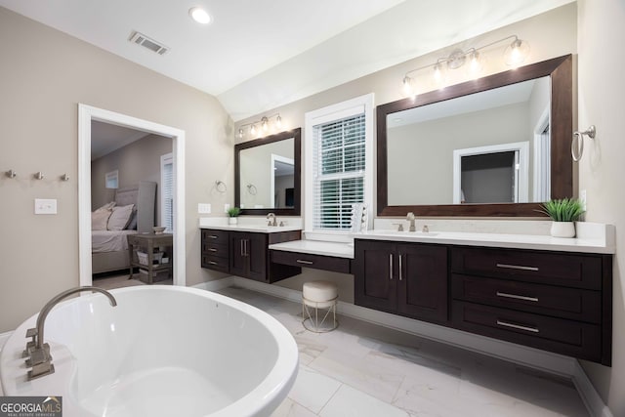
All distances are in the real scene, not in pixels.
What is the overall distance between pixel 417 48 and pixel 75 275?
3824 mm

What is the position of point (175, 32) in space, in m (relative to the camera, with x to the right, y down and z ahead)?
(-1.32, -1.69, 2.32)

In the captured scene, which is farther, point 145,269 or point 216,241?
point 145,269

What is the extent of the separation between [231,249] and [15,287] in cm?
178

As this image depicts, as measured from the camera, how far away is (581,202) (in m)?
1.55

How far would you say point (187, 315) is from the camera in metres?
1.65

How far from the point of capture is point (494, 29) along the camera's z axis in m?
1.87

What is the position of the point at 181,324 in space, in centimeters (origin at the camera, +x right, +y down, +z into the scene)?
(-91, 80, 167)

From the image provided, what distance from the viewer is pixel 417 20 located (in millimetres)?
1968

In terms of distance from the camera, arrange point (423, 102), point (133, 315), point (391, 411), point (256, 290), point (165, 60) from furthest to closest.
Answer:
point (256, 290)
point (165, 60)
point (423, 102)
point (133, 315)
point (391, 411)

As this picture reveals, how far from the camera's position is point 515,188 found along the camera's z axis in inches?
71.9

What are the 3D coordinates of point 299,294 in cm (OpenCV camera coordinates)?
(-16, 105, 294)

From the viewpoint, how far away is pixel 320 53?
2.49m

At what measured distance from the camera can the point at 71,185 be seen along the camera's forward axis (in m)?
2.30

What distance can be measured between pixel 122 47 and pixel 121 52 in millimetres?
94

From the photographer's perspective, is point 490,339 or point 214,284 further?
point 214,284

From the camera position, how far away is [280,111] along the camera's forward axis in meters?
3.21

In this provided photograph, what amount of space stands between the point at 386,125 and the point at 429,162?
0.55m

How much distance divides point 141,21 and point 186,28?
0.37 meters

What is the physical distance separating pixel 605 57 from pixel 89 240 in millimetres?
4083

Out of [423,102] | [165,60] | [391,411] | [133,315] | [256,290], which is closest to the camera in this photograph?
[391,411]

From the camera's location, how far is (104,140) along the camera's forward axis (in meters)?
5.33

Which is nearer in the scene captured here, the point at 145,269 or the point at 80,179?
the point at 80,179
